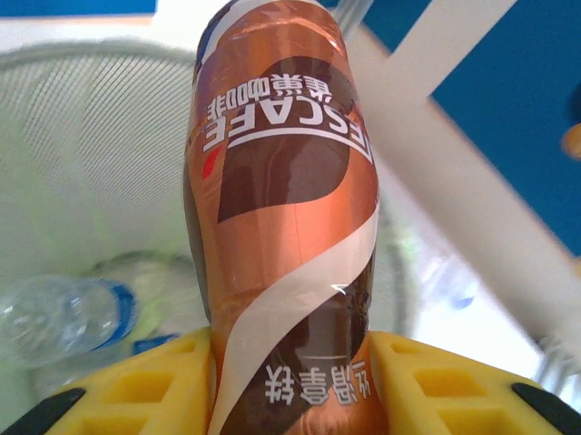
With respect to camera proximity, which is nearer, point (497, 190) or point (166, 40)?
point (166, 40)

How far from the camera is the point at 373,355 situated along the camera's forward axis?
3.15 inches

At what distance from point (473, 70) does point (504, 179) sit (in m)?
0.197

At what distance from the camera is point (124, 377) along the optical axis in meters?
0.069

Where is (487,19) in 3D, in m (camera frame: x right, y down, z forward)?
(0.311, -0.312, 0.557)

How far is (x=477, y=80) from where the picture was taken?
599 millimetres

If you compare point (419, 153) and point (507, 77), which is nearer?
point (507, 77)

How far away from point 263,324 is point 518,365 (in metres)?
0.690

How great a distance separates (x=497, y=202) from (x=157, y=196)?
0.591 m

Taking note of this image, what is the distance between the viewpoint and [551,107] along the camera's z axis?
0.539 meters

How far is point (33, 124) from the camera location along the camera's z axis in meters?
0.206

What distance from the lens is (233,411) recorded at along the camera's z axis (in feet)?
0.229

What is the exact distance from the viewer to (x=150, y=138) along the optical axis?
0.906ft

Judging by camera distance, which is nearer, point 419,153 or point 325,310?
point 325,310

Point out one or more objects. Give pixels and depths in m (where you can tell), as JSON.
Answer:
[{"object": "clear blue-labelled bottle", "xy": [64, 317]}, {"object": "bin", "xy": [100, 127], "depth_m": 0.243}]

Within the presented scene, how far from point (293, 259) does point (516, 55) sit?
2.104 ft

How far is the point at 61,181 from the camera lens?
10.07 inches

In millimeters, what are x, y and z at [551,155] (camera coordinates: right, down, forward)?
(414, -98, 561)
